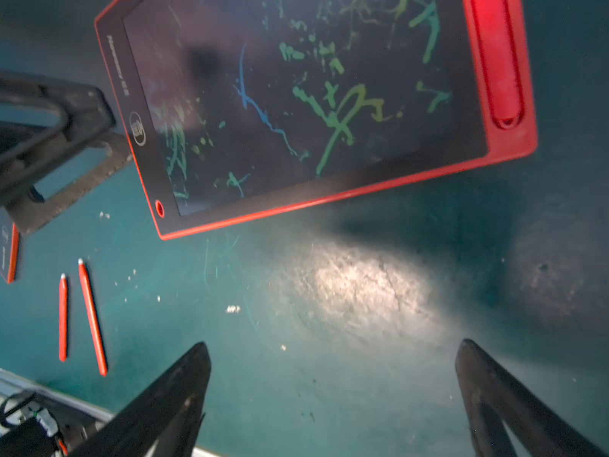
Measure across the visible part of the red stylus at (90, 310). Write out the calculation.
Actual size ≈ 11.7 cm
Edge pixels: (80, 258), (104, 376)
Apparent size = sqrt((104 - 80)^2 + (376 - 258)^2) = 120 px
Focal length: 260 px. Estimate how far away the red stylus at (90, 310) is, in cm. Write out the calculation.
Depth = focal length * actual size / apparent size = 260 * 11.7 / 120 = 25.4 cm
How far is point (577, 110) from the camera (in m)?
0.092
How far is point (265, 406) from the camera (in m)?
0.183
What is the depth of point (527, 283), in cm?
10.7
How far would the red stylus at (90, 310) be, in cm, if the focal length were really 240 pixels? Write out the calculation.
Depth = focal length * actual size / apparent size = 240 * 11.7 / 120 = 23.4 cm
